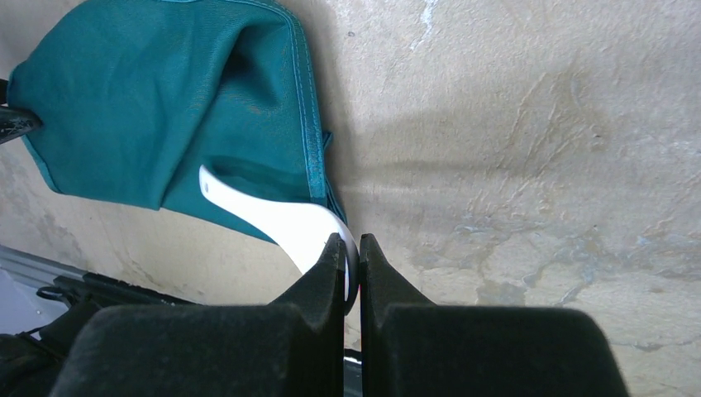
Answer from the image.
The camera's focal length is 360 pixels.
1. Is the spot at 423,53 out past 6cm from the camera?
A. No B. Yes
B. Yes
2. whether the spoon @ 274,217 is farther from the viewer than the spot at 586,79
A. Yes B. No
A. Yes
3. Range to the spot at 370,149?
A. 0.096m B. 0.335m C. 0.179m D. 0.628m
C. 0.179m
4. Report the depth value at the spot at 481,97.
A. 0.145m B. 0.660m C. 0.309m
A. 0.145m
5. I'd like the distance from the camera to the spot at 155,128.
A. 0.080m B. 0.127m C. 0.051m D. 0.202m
D. 0.202m
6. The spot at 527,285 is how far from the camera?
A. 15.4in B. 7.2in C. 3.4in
B. 7.2in
